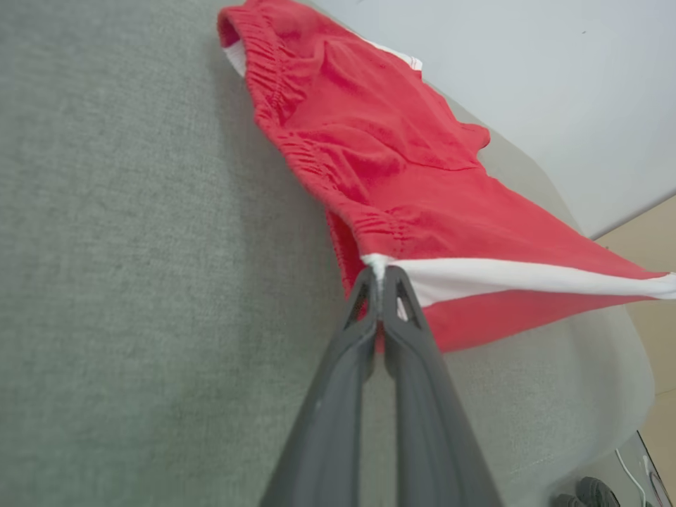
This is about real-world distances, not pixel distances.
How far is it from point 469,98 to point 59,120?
0.69 metres

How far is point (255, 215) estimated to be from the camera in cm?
17.6

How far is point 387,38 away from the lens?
567mm

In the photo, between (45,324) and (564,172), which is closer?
(45,324)

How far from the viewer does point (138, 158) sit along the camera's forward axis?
0.16m

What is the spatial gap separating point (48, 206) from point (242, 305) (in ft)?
0.25

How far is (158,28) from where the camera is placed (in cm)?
20.2

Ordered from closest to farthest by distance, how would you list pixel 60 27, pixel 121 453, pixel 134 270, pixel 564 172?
pixel 121 453 → pixel 134 270 → pixel 60 27 → pixel 564 172

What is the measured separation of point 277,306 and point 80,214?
0.08 m

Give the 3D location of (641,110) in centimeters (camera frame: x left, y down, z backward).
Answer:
(-71.4, -34.2, -72.5)

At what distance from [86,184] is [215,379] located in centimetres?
8.9

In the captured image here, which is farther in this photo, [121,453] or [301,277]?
[301,277]

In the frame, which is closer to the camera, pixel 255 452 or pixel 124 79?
pixel 255 452

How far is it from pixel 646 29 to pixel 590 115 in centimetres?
18.3

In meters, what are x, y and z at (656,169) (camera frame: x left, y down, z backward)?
(-0.939, -0.252, -0.897)

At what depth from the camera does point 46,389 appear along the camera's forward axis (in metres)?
0.11

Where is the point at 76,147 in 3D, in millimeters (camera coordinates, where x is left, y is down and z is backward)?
(101, -41, -144)

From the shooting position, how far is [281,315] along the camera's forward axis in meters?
0.16

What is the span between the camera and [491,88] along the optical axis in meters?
0.66

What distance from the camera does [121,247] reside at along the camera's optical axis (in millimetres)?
137

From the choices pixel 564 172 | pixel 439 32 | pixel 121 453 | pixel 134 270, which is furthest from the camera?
pixel 564 172

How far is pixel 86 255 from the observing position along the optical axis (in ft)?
0.43

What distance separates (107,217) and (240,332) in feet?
0.22
